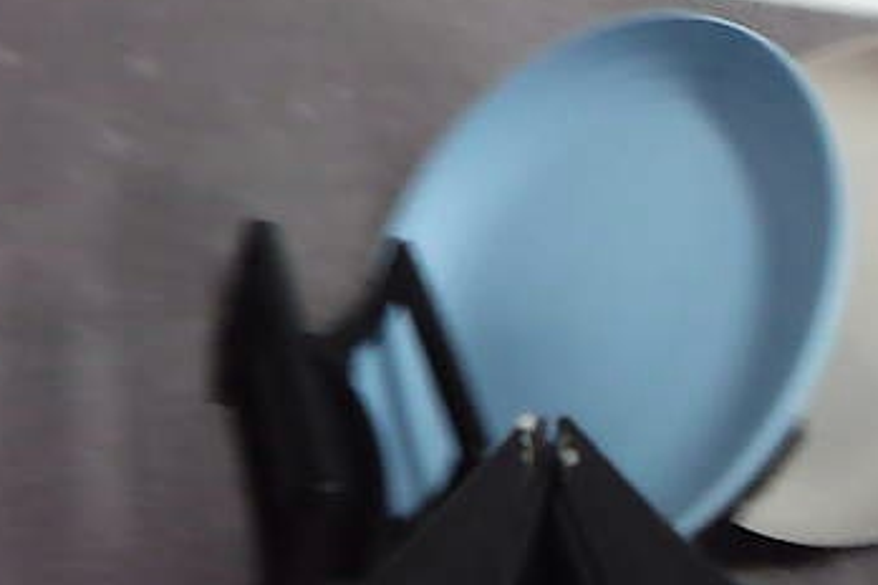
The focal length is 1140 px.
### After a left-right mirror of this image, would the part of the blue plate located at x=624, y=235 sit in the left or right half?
Left

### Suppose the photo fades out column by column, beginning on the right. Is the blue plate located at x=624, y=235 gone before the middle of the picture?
Yes

